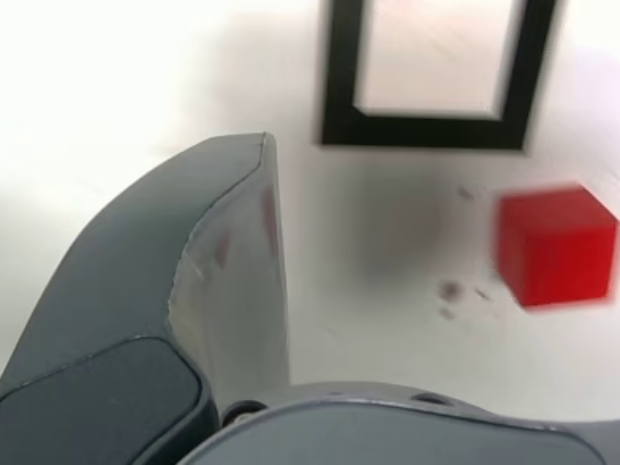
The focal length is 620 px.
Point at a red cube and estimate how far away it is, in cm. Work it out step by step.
Position in the image: (557, 247)
Edges: (553, 189), (565, 306)
Apparent size = sqrt((565 - 553)**2 + (306 - 189)**2) = 118 px
Physical size ~ 5.3 cm
Depth = focal length * physical size / apparent size = 620 * 5.3 / 118 = 27.8 cm
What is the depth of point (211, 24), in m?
0.256
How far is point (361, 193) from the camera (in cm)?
29.1
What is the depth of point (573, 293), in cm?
26.6
